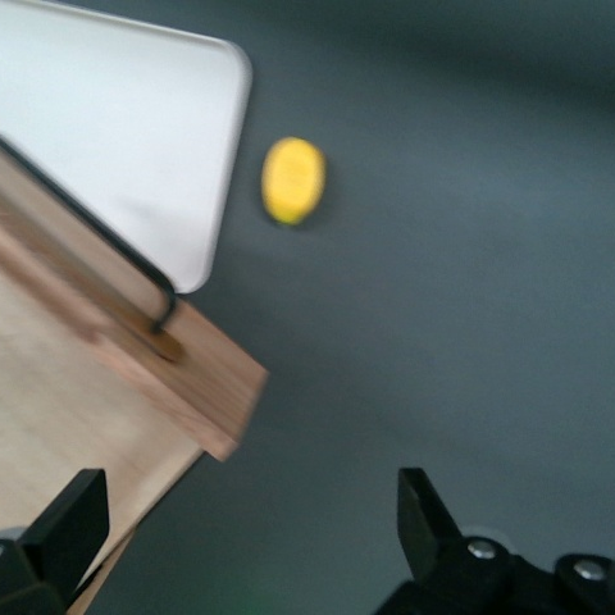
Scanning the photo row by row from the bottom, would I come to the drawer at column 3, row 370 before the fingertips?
no
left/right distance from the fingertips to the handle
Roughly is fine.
left by 107 mm
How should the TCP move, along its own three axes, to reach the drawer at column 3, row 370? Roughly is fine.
left by 206 mm, down by 25 mm, forward by 225 mm
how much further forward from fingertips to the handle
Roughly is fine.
148 mm
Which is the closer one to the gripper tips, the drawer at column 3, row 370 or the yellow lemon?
the drawer
